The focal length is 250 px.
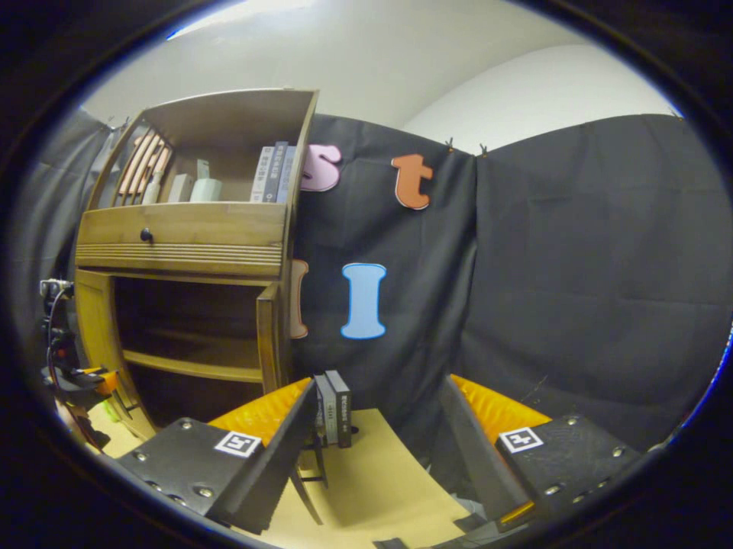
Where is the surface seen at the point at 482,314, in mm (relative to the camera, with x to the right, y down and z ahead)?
(419, 164, 795)

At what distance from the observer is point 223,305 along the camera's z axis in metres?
0.62

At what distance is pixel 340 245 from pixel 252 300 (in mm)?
337

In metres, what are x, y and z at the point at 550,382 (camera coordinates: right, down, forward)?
(0.535, 0.357, 0.489)

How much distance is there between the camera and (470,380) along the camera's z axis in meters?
0.78

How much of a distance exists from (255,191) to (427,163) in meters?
0.67

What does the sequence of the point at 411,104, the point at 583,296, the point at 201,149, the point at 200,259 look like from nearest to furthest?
the point at 200,259 < the point at 583,296 < the point at 201,149 < the point at 411,104

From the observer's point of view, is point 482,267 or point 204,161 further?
point 482,267

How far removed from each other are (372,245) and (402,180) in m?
0.31

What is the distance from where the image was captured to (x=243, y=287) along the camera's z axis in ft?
2.09

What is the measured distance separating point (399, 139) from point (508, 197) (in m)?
0.49

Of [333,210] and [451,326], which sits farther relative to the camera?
[451,326]

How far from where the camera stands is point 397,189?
0.82 meters

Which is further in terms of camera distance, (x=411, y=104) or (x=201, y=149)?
(x=411, y=104)

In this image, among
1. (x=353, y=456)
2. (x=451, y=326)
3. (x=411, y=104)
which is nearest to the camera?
(x=353, y=456)

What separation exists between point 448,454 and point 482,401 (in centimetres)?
117.0

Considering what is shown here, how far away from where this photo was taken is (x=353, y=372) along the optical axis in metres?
0.79

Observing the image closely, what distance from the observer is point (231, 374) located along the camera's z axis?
380 mm

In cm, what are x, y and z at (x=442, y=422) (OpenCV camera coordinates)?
(34.9, 78.6, 89.6)

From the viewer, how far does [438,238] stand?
86.2cm

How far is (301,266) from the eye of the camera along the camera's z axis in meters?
0.72

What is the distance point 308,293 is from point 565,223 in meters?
0.84

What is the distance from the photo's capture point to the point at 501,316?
0.72 metres
